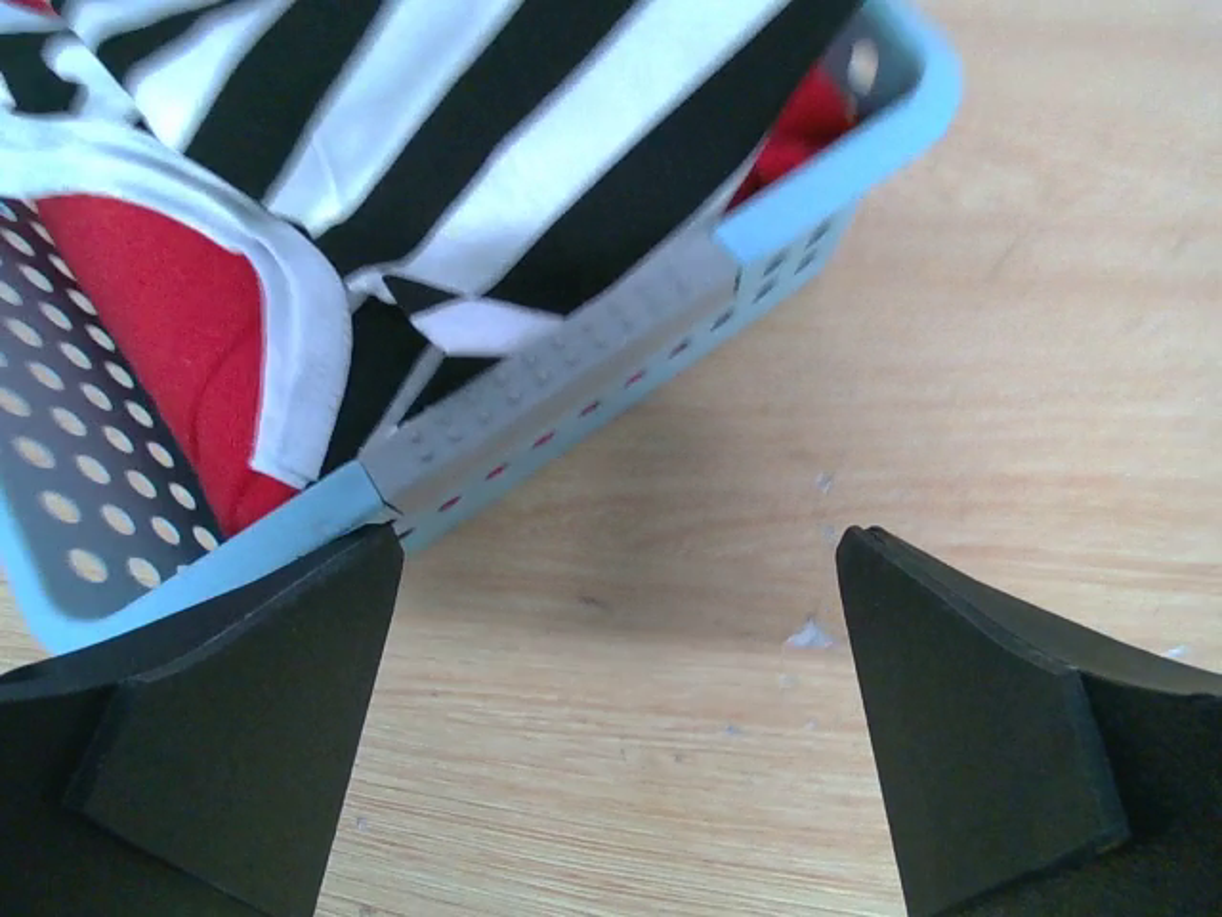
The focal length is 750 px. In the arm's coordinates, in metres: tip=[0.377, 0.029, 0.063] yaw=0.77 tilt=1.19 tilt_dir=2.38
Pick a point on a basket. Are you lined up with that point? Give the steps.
Basket: at (111, 549)
Where the gripper would land if lowered straight down: (613, 588)
Offset right in the image: about -0.107 m
Offset up in the image: about 0.002 m
Image right, in the arm's axes = (cos(yaw), sin(yaw)) = (cos(0.77), sin(0.77)) = (0.718, 0.696)
Image up, in the arm's axes = (-sin(yaw), cos(yaw)) = (-0.696, 0.718)
Move = offset right * image right + offset up * image up = -0.107 * (0.718, 0.696) + 0.002 * (-0.696, 0.718) = (-0.078, -0.073) m
Target = tip + move = (0.377, 0.029) + (-0.078, -0.073) = (0.299, -0.044) m
Length of the move = sqrt((-0.078)^2 + (-0.073)^2) = 0.107 m
Lined up (within 0.02 m)? 0.107 >= 0.02, so no
